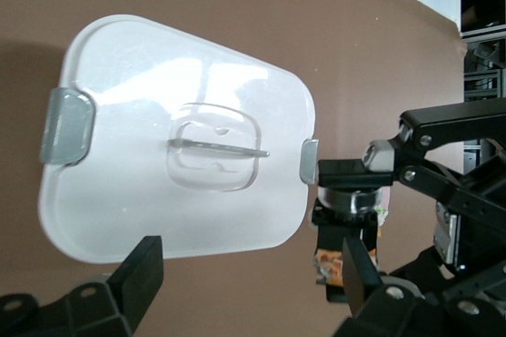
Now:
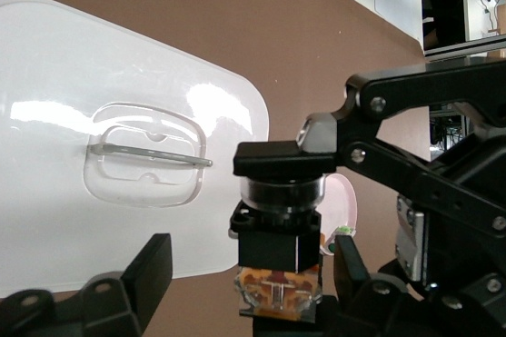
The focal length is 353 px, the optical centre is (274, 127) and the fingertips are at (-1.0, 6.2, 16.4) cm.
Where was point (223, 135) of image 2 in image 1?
[275, 128]
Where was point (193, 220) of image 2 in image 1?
[252, 202]
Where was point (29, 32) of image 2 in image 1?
[124, 46]
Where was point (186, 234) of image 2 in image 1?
[246, 215]
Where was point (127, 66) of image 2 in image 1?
[197, 70]
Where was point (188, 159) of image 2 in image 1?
[248, 151]
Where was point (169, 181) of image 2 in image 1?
[232, 169]
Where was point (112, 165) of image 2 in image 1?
[187, 156]
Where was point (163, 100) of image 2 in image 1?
[227, 98]
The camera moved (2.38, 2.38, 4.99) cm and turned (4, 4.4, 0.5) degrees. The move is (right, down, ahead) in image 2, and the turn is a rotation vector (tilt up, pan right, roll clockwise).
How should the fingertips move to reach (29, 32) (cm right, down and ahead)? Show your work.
In image 1: (124, 46)
Lens distortion: small
Corrected for the turn = (124, 46) rotated by (-4, -4.4, -0.5) degrees = (93, 71)
Parallax in x = 93 - 29 = 64 px
Pixels from centre = 93 - 274 = -181 px
Depth = (focal length * move right - pixels from centre * move ahead) / parallax = (353 * 2.38 - (-181) * 4.99) / 64 = (840.14 - (-903.19)) / 64 = 1743.33 / 64 = 27.2 cm
Right of the camera ~ -19.1 cm
Down from the camera ~ -7.4 cm
From the fingertips = (right, down, depth) - fingertips = (-19.1, -7.4, 27.2) - (-1.0, 6.2, 16.4) = (-18.1, -13.6, 10.8) cm
Is that point where the fingertips would close? no
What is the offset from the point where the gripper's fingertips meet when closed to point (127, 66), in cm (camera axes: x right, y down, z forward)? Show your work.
In image 1: (197, 70)
Lens distortion: small
Corrected for the turn = (197, 70) rotated by (-4, -4.4, -0.5) degrees = (168, 95)
Parallax in x = 168 - 127 = 41 px
Pixels from centre = 168 - 274 = -106 px
Depth = (focal length * move right - pixels from centre * move ahead) / parallax = (353 * 2.38 - (-106) * 4.99) / 41 = (840.14 - (-528.94)) / 41 = 1369.08 / 41 = 33.4 cm
Right of the camera = (x - centre x) * depth / focal length = (127 - 274) * 33.4 / 353 = -13.9 cm
Down from the camera = (y - centre y) * depth / focal length = (66 - 127) * 33.4 / 353 = -5.8 cm
From the fingertips = (right, down, depth) - fingertips = (-13.9, -5.8, 33.4) - (-1.0, 6.2, 16.4) = (-12.9, -12.0, 17.0) cm
Is that point where the fingertips would close? no
